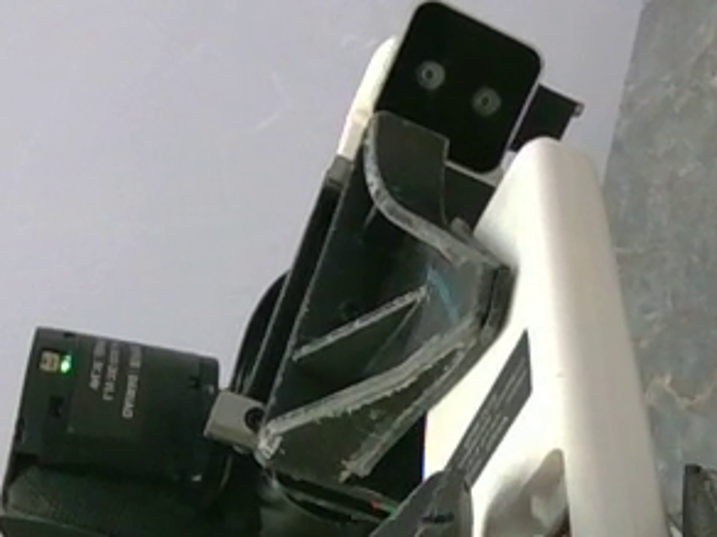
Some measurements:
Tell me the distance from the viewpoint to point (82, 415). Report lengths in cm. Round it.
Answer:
approx. 32cm
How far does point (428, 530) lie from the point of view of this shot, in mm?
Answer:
approx. 115mm
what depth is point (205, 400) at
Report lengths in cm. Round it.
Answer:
approx. 33cm
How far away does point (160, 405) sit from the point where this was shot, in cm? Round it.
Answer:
approx. 32cm
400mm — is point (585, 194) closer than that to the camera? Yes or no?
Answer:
yes
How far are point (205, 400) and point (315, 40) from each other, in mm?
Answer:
approx. 413mm
